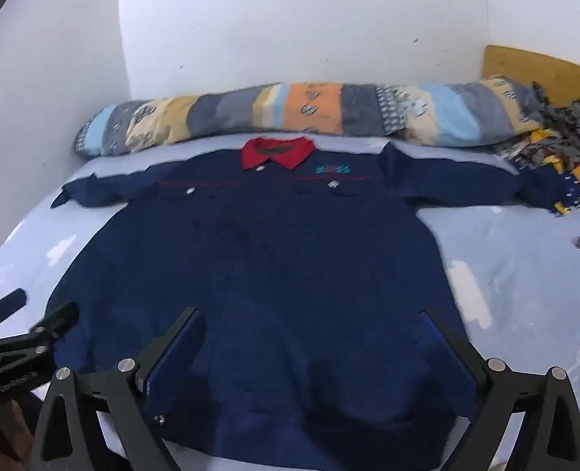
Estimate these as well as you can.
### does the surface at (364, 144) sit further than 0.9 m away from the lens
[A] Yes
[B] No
B

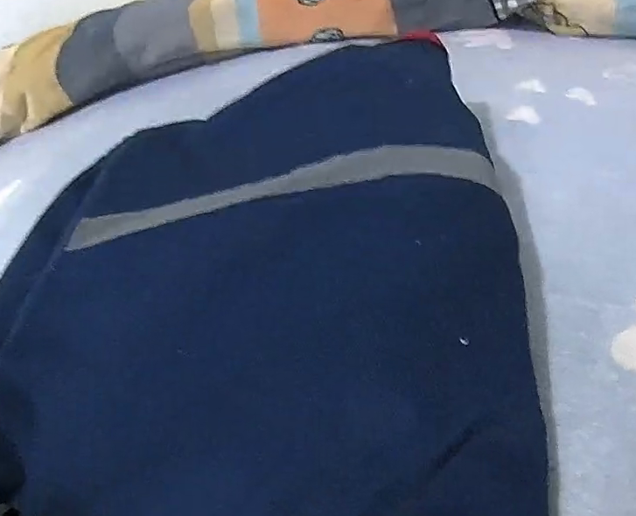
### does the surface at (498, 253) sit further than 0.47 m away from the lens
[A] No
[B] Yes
A

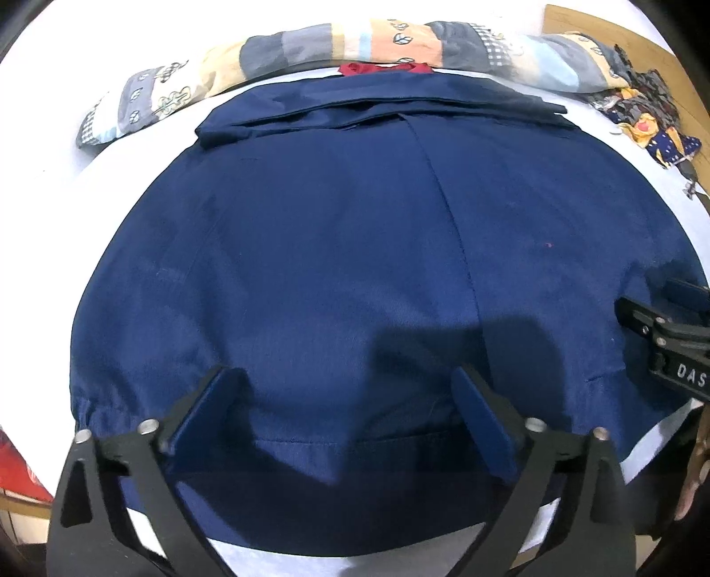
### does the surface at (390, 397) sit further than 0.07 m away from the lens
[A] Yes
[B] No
A

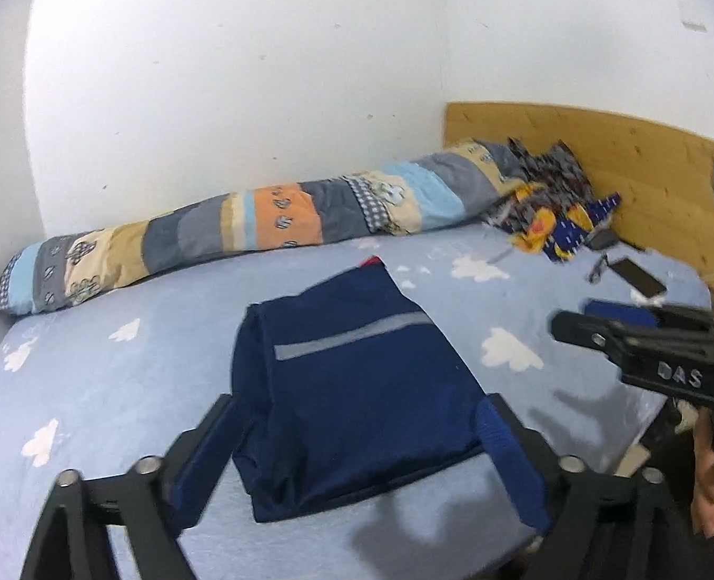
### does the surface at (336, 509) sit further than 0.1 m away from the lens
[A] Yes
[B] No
A

